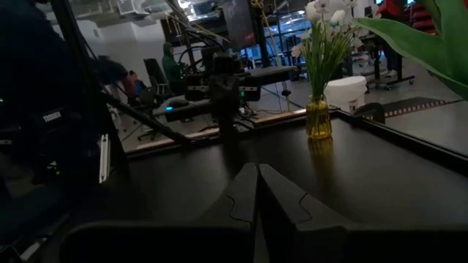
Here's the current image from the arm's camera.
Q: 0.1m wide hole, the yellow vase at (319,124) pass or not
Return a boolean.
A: True
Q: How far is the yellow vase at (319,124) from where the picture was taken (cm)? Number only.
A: 62.5
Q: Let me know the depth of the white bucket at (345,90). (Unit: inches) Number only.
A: 103.3
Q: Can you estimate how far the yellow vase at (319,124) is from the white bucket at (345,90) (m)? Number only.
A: 2.281
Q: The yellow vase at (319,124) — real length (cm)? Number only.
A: 10.8
